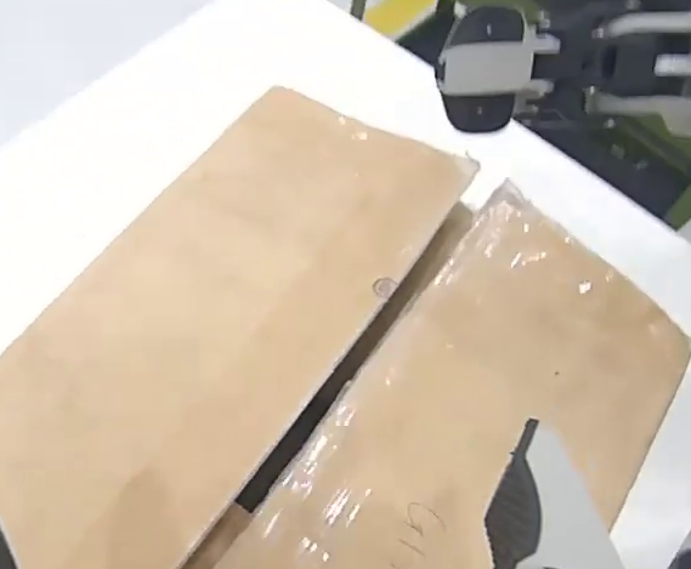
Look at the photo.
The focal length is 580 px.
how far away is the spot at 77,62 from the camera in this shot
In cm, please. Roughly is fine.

141 centimeters

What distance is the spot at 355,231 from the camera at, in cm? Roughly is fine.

28 centimeters

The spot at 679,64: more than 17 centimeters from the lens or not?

Yes

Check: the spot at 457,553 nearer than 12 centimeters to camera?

No

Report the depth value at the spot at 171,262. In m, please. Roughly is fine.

0.26 meters

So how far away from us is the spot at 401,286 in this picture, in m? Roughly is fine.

0.28 meters

